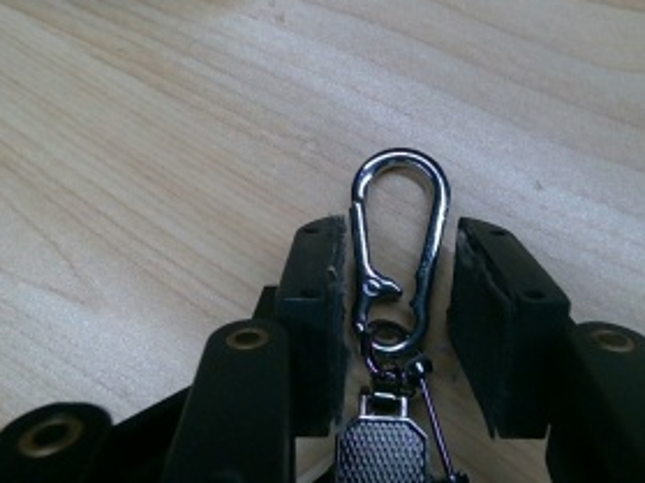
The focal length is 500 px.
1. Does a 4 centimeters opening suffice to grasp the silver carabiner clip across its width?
Yes
